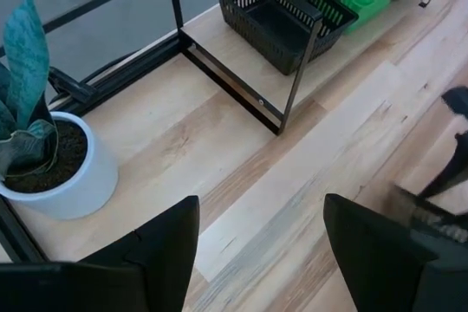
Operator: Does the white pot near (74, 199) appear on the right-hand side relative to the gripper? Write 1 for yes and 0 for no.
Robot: 0
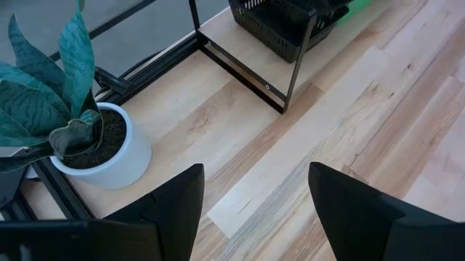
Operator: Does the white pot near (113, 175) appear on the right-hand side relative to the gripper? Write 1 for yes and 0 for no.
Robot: 0
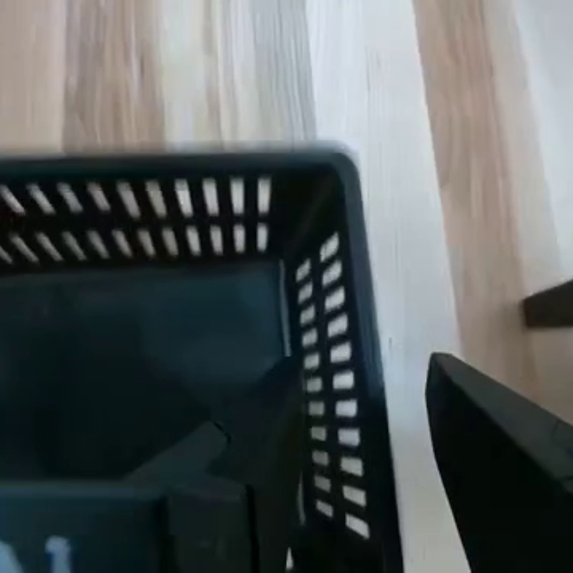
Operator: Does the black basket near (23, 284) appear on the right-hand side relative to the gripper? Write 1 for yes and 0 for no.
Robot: 0
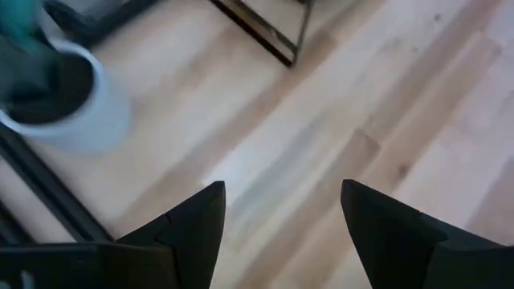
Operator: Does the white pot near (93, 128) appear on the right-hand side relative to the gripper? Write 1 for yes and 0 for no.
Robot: 0
